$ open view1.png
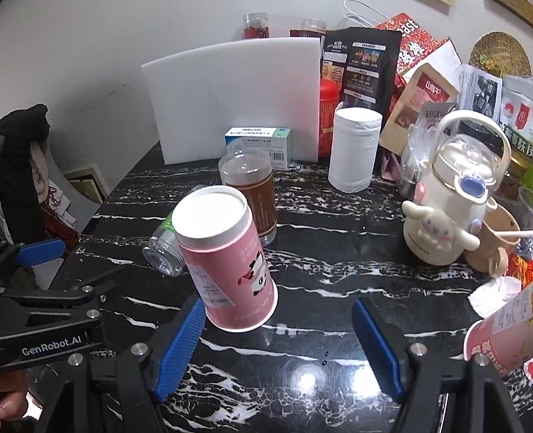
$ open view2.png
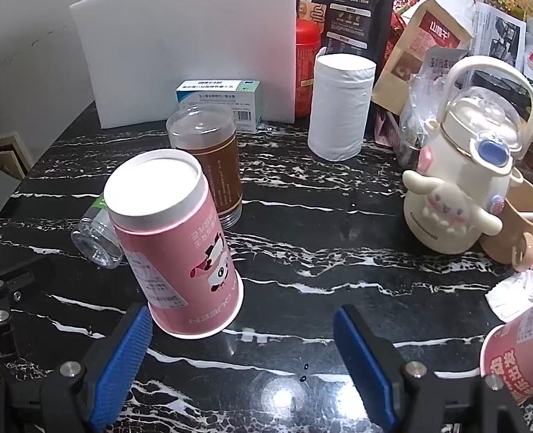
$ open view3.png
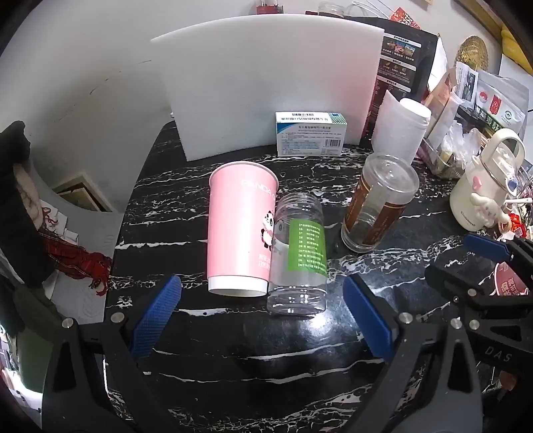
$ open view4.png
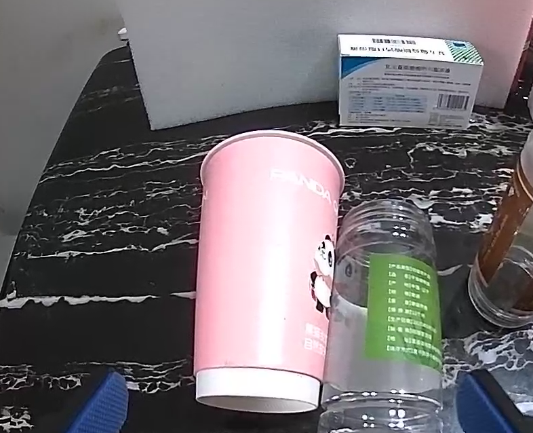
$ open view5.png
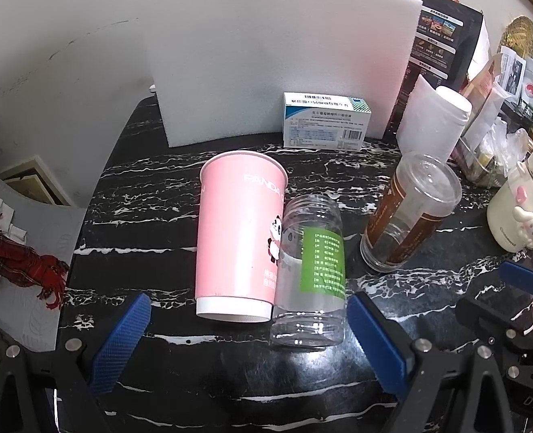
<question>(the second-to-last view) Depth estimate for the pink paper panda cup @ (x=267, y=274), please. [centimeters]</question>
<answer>19.2 centimeters</answer>
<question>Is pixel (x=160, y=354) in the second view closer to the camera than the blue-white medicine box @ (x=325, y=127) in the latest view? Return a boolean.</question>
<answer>true</answer>
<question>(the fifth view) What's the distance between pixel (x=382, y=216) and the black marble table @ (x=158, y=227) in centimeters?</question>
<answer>24.1 centimeters</answer>
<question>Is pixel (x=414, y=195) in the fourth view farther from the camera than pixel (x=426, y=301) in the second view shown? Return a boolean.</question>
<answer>true</answer>
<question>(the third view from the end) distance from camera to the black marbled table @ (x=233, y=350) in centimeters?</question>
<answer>18.6 centimeters</answer>
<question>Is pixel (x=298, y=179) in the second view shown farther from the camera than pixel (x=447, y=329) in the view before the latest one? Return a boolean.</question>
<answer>true</answer>
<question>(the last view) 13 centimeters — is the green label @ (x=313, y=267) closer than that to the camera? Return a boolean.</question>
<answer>false</answer>
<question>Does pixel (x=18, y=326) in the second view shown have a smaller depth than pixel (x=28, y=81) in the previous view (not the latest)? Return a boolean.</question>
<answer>true</answer>
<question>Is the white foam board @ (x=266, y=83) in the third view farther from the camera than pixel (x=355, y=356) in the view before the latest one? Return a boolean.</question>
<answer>true</answer>
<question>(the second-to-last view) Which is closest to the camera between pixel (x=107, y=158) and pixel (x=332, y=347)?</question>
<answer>pixel (x=332, y=347)</answer>
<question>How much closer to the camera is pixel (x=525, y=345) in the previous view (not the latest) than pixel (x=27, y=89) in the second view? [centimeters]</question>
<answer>40.9 centimeters</answer>
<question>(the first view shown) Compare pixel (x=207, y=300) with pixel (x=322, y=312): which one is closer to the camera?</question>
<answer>pixel (x=207, y=300)</answer>
